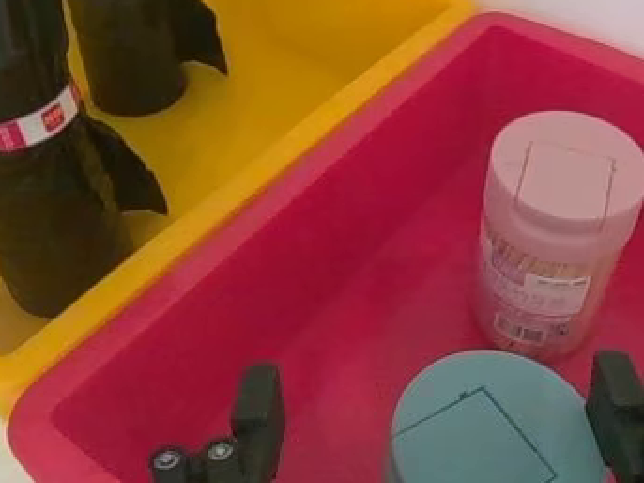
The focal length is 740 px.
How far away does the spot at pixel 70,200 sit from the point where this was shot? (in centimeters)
25.0
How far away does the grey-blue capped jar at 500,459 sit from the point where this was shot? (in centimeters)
14.7
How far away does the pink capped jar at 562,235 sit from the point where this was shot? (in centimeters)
21.4
